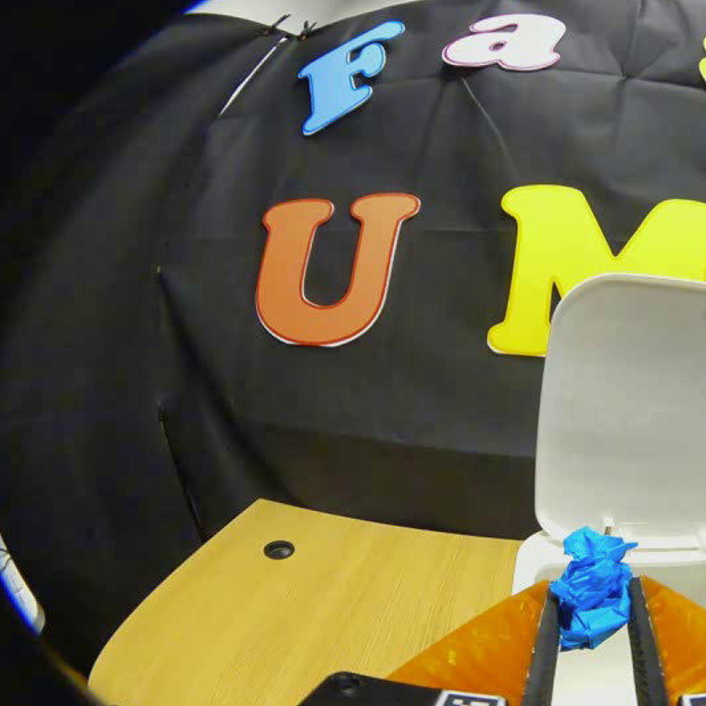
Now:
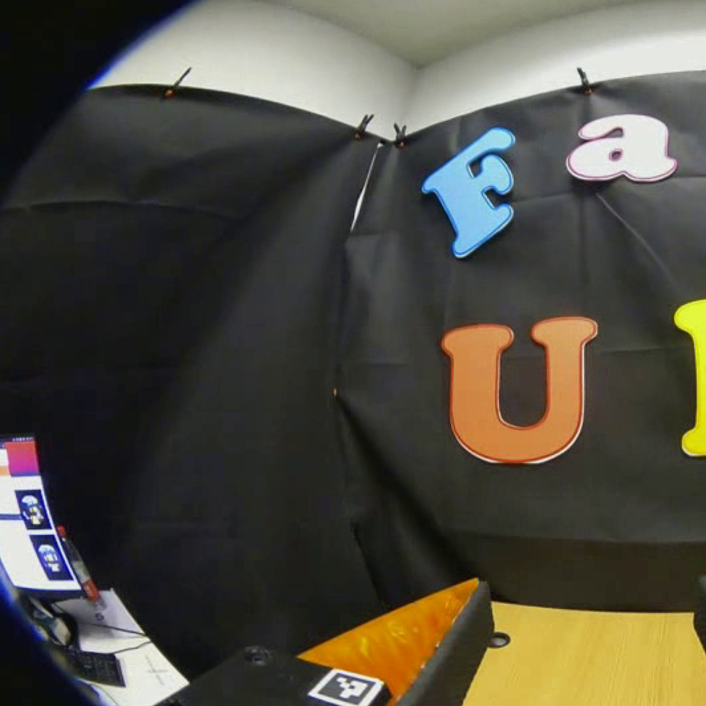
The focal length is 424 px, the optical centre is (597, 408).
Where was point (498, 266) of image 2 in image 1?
[341, 144]
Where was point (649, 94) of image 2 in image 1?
[564, 0]
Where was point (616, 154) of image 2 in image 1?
[498, 45]
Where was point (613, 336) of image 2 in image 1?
[435, 215]
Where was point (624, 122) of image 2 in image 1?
[523, 20]
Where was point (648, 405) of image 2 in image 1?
[458, 292]
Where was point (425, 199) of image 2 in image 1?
[297, 83]
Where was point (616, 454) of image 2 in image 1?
[416, 344]
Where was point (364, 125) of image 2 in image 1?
[277, 23]
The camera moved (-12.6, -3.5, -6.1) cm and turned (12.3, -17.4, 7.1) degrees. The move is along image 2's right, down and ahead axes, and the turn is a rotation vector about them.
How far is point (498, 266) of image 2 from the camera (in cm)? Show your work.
Match in image 1: (341, 144)
Lens distortion: too large to triangulate
Estimated depth ~ 79.1 cm
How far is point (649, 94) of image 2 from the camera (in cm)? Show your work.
Match in image 1: (564, 0)
Lens distortion: too large to triangulate
Estimated depth ~ 71.0 cm
